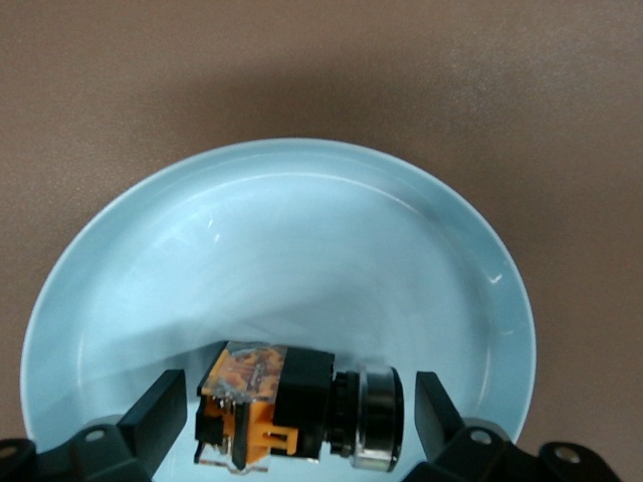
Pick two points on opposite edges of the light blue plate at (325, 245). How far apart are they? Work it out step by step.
True size ≈ 17.0 cm
Edges: (34, 312), (529, 309)
Apparent size = √((529 − 34)² + (312 − 309)²) = 495 px
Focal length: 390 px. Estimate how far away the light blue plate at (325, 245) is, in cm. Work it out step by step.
Distance = focal length × true size / apparent size = 390 × 17.0 / 495 = 13.4 cm
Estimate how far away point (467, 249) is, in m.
0.14
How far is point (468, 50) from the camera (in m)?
0.14
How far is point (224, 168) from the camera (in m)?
0.12
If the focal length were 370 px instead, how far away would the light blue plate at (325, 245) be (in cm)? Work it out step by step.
Distance = focal length × true size / apparent size = 370 × 17.0 / 495 = 12.7 cm
